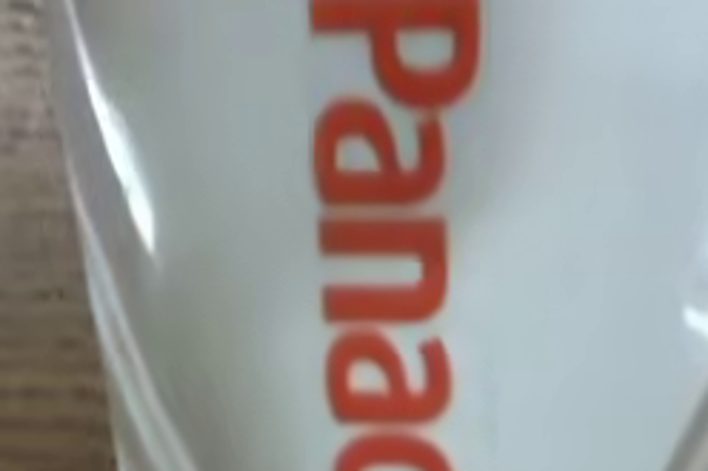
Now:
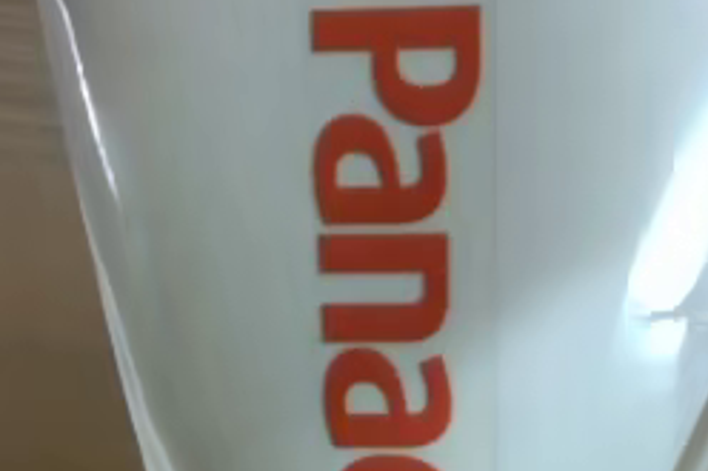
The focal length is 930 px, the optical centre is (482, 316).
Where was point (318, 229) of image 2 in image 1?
moved
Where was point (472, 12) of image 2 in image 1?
moved
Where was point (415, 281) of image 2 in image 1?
moved
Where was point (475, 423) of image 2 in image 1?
moved
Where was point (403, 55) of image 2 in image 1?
moved
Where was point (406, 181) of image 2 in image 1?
moved
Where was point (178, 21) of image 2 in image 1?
moved
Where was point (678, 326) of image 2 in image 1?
moved
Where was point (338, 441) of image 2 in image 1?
moved
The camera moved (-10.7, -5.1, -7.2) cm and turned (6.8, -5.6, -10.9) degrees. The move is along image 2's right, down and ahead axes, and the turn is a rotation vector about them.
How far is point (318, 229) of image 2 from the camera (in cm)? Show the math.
In image 1: it moved, so can't triangulate
Depth by eye ~ 5.9 cm
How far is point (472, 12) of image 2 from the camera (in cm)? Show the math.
In image 1: it moved, so can't triangulate
Depth by eye ~ 5.6 cm
